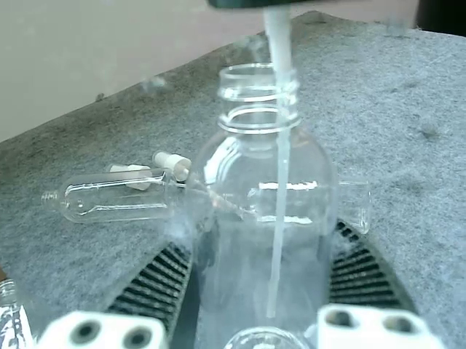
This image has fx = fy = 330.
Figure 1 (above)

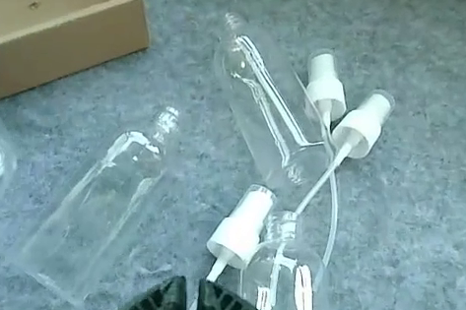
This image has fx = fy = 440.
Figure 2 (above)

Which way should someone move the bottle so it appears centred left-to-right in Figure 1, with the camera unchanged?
right
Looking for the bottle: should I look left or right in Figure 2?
left
